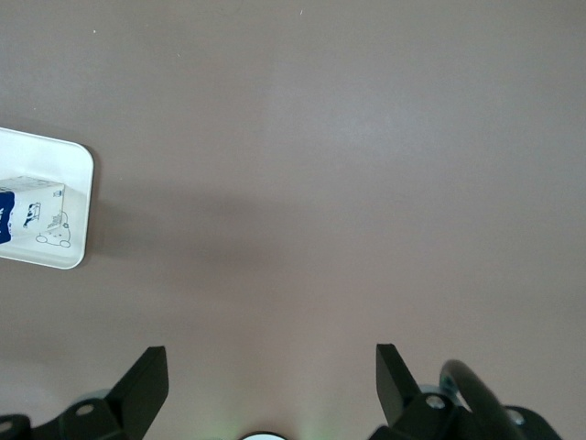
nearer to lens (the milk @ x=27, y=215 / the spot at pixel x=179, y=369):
The milk @ x=27, y=215
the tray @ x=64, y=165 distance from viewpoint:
23in
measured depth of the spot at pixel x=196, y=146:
23in
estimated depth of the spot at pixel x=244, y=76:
22in
